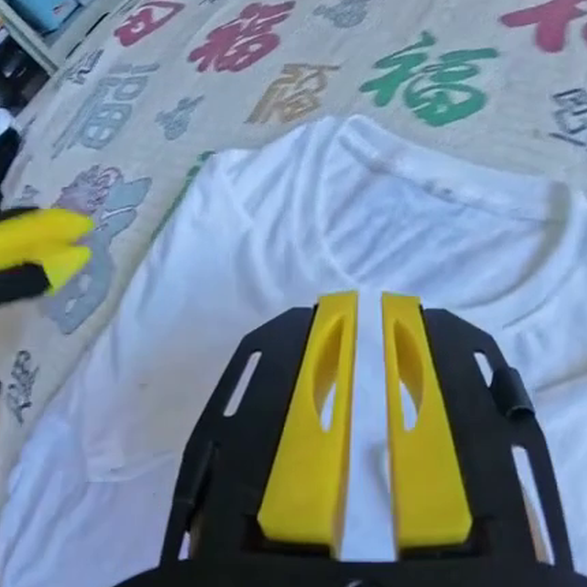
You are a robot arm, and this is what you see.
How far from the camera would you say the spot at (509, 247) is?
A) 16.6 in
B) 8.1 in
B
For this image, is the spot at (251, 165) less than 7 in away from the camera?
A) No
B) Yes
A
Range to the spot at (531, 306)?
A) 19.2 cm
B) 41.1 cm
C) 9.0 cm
A
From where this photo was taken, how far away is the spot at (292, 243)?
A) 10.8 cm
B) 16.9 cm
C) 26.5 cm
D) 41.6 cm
C
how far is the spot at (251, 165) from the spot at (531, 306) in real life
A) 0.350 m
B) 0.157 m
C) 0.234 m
C
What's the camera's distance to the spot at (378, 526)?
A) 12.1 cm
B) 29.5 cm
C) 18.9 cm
C
